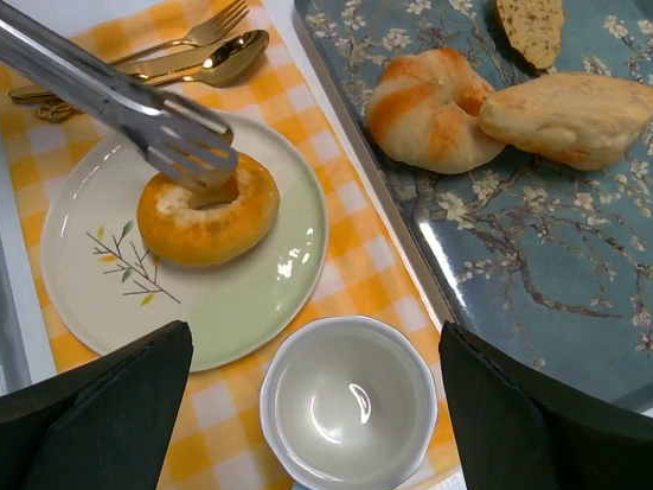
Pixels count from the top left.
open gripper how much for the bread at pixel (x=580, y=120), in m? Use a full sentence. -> In reality, the bread at pixel (x=580, y=120) is 0.068m wide.
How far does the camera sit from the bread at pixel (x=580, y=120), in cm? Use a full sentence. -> The camera sees the bread at pixel (x=580, y=120) at a depth of 31.6cm.
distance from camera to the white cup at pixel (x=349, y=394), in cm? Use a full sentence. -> From the lens, the white cup at pixel (x=349, y=394) is about 30.8cm away.
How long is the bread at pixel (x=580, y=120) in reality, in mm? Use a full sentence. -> Measured end to end, the bread at pixel (x=580, y=120) is approximately 110mm.
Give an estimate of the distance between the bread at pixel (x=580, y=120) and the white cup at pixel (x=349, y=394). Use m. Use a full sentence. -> The Euclidean distance from the bread at pixel (x=580, y=120) to the white cup at pixel (x=349, y=394) measures 0.245m.
